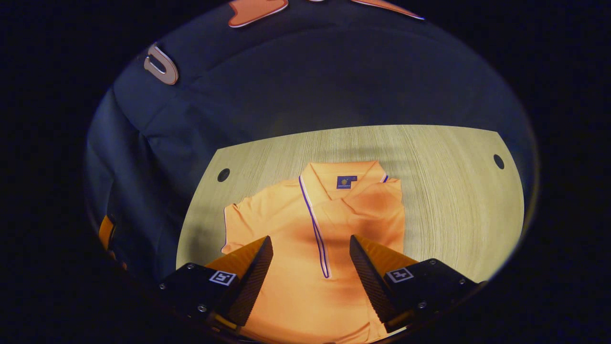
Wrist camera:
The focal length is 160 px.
The estimated depth of the orange shirt seen at column 315, row 248 from the camera is 23.4 cm.
Taking pixel column 384, row 170 as the reference, pixel column 246, row 212 is farther away by 5.7 cm.
Going straight from the orange shirt seen at column 315, row 248 to pixel column 246, row 212 covers 18.8 cm.
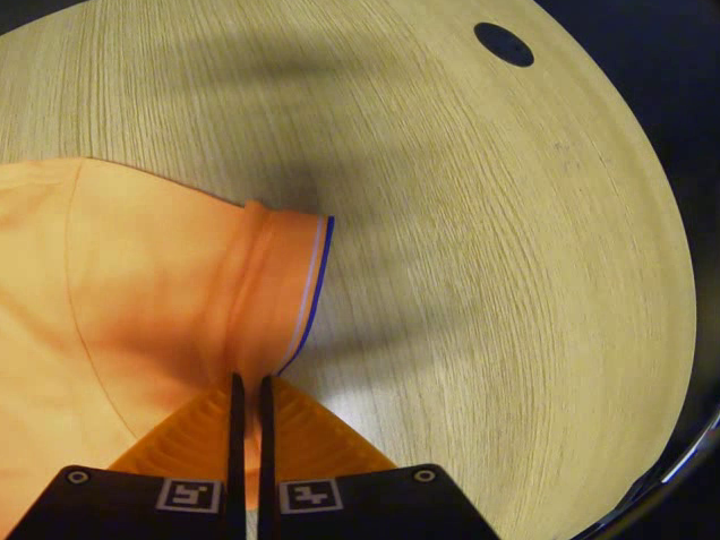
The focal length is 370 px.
The estimated depth of pixel column 337, row 277 from the camera is 15.5 cm.
Taking pixel column 339, row 478 as the reference, pixel column 386, row 3 is farther away by 12.4 cm.
Going straight from pixel column 386, row 3 to pixel column 106, row 146 covers 22.2 cm.
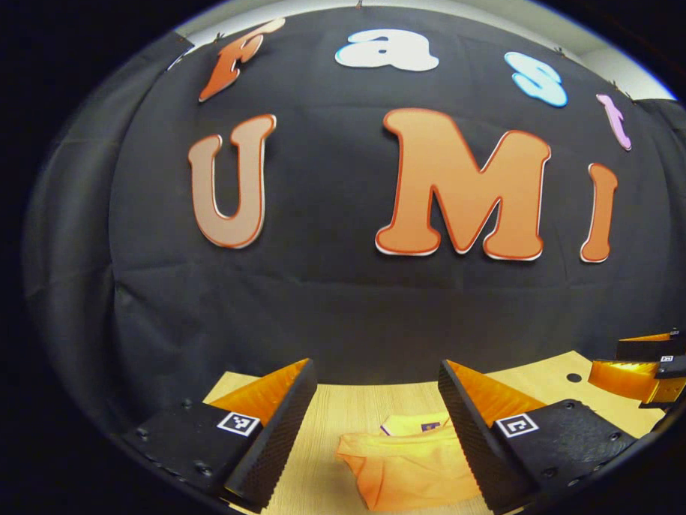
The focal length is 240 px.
The estimated depth of the wooden table seen at column 349, row 405 from the camera is 46.2 cm.
Taking pixel column 286, row 429 as the reference, pixel column 570, row 165 is farther away by 21.4 cm.
Going straight from pixel column 261, row 337 to the wooden table seen at column 349, row 405 covers 27.9 cm.
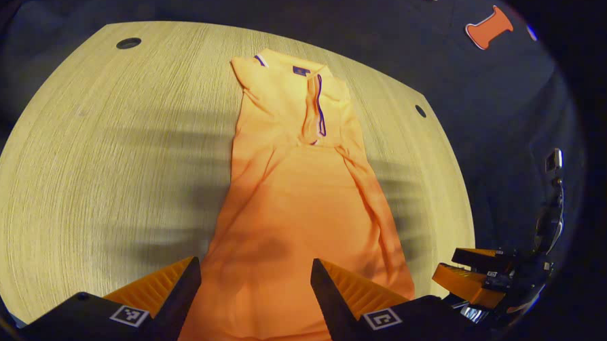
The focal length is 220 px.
The estimated depth of pixel column 199, row 55 from the camera is 34.4 cm.
Going straight from pixel column 198, row 19 to the shirt seen at column 292, row 210 covers 57.1 cm.
